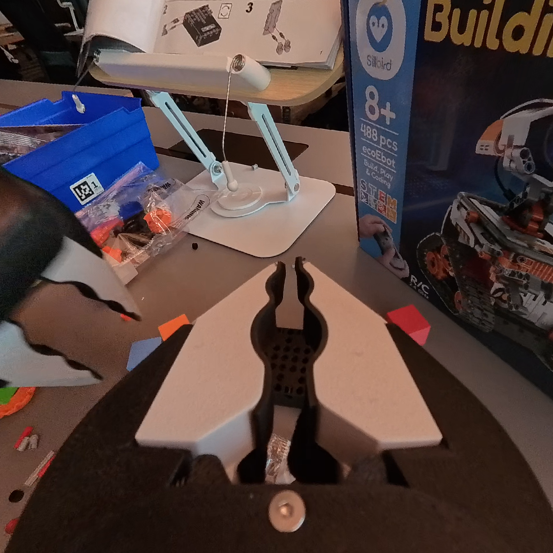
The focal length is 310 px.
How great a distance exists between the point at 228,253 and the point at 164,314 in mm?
102

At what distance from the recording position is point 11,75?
3.839 metres

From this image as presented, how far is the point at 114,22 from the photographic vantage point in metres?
0.299

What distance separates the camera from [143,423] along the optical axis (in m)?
0.066

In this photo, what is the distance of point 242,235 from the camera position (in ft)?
1.275

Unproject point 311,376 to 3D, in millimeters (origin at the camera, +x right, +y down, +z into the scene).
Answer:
(9, 25, 77)

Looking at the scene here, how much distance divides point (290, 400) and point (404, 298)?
0.145 m

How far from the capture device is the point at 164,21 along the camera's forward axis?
30.1 cm

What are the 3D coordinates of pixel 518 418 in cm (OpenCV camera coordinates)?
(16.6, 9.8, 20.2)

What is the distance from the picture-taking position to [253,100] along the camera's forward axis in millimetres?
271

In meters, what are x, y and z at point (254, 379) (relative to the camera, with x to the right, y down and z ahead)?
(-0.005, 0.026, 0.076)

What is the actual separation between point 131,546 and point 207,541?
0.011 meters

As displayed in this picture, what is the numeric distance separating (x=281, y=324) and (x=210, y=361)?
211 mm

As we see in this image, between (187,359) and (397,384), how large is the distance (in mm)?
54

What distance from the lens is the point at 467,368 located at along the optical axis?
0.231 meters

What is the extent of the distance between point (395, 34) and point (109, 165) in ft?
1.451

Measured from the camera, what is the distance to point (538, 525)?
0.047 meters

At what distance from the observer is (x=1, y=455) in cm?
24.4
